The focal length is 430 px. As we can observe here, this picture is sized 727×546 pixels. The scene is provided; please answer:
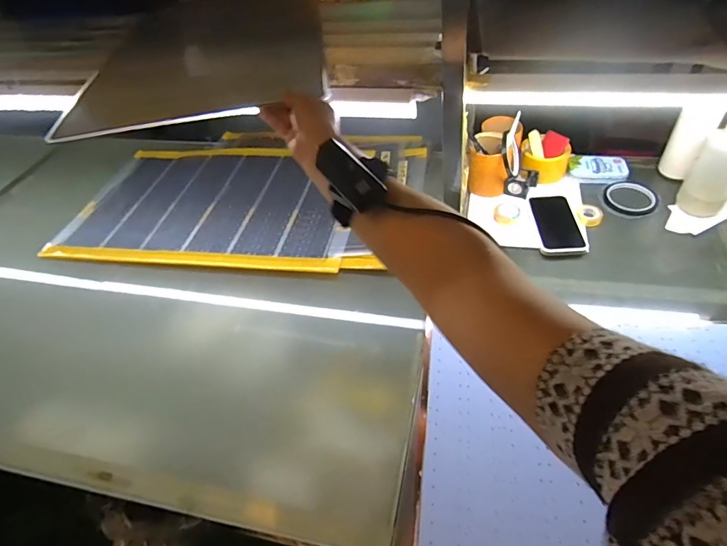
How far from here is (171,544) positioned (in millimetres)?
633

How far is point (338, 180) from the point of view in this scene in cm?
39.2

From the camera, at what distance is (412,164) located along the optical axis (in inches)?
36.35

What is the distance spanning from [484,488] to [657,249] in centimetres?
53.1

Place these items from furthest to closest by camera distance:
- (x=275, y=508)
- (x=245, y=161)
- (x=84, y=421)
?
(x=245, y=161), (x=84, y=421), (x=275, y=508)

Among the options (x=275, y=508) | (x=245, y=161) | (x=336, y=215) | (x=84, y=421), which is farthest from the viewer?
(x=245, y=161)

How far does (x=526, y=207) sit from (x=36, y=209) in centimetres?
118.4

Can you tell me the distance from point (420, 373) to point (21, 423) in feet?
1.96

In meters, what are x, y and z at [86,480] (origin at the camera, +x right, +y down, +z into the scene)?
(-0.346, 0.259, 0.574)

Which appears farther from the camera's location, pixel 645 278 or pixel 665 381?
pixel 645 278

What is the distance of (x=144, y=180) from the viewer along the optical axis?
1024 mm

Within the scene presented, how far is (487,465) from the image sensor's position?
0.52 meters

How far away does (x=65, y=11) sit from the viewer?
126.9cm

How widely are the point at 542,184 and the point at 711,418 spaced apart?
2.488 ft

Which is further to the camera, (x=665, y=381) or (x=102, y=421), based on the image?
(x=102, y=421)

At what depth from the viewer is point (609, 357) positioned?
0.24m

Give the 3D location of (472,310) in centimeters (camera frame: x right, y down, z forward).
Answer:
(8.6, 2.8, 33.0)

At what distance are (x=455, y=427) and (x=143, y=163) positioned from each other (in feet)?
3.18

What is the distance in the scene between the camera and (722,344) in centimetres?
57.2

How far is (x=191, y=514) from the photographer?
53.8 centimetres

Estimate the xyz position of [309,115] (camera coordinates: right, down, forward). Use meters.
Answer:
(-0.059, -0.177, 0.474)

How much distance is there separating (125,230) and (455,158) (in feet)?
2.27

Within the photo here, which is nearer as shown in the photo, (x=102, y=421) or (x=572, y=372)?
(x=572, y=372)
